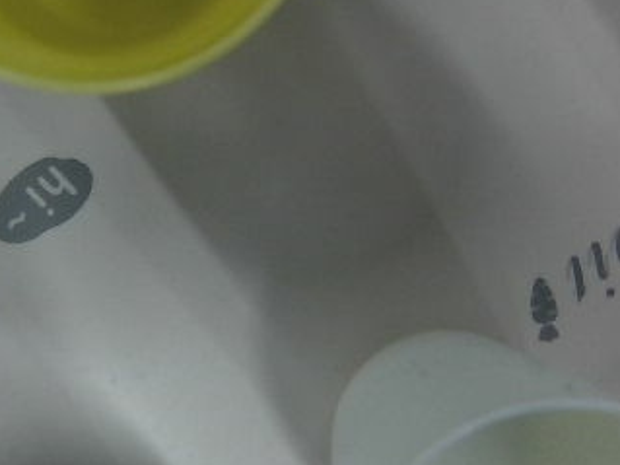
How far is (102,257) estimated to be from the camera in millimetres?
223

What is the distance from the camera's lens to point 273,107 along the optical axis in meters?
0.222

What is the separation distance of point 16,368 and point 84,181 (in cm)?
5.0

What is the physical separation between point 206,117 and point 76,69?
0.075 m

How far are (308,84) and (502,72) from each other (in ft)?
0.162

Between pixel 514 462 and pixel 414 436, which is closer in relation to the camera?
pixel 414 436

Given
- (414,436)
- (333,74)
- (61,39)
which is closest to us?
(414,436)

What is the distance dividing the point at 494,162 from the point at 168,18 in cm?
9.0

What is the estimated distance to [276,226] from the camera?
0.228m

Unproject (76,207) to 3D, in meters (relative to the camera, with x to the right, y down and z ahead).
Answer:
(-0.058, -0.006, 0.220)

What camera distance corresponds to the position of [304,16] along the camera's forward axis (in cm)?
21.9

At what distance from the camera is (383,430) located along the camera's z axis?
0.180 meters

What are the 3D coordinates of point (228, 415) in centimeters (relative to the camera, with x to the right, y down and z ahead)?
(-2.1, 4.7, 23.4)

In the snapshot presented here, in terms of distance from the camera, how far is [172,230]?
22.4 cm

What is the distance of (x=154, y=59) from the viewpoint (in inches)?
6.07

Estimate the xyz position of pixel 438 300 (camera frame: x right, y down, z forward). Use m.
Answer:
(0.033, 0.018, 0.236)

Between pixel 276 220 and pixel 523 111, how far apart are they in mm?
68

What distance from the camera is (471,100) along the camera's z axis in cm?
22.8

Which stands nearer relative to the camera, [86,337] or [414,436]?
[414,436]

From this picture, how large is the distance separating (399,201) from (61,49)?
3.79 inches

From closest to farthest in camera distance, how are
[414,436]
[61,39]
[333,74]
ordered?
1. [414,436]
2. [61,39]
3. [333,74]

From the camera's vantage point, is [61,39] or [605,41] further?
[605,41]

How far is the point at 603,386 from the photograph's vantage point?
0.244 metres
